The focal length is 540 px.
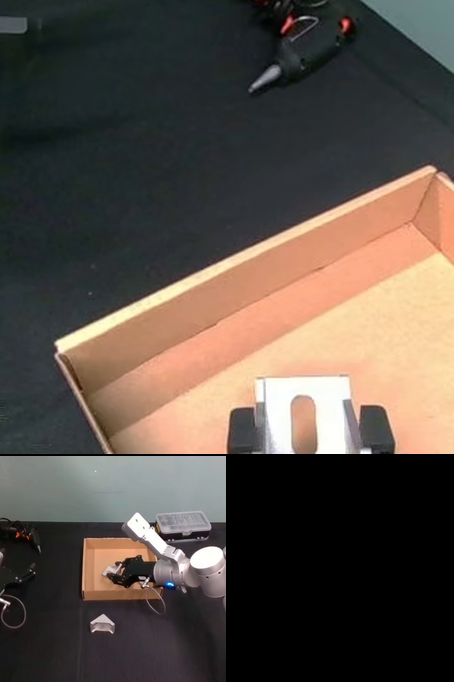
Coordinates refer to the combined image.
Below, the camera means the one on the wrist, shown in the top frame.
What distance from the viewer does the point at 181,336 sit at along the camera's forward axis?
0.238 meters

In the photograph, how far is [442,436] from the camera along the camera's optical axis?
0.221 m

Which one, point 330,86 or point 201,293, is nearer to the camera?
point 201,293

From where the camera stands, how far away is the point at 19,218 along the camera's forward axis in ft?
0.926

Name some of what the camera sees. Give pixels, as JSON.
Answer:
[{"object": "angle iron", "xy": [302, 443]}]

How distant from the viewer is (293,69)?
0.361m

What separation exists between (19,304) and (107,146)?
0.364 feet

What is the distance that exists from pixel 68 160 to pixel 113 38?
4.88 inches

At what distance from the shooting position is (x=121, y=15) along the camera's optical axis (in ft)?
1.341

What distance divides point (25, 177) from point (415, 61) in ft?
0.949

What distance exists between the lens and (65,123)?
1.084ft

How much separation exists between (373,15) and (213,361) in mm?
333

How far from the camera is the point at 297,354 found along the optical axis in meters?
0.242

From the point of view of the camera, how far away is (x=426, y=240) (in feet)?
0.949

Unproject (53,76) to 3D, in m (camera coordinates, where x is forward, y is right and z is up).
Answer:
(0.357, -0.111, 0.097)

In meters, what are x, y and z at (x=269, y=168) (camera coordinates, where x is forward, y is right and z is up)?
(0.320, 0.025, 0.035)

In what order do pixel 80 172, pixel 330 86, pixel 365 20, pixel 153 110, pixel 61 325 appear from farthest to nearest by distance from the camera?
pixel 365 20, pixel 330 86, pixel 153 110, pixel 80 172, pixel 61 325

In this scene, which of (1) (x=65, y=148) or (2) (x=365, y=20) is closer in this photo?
(1) (x=65, y=148)
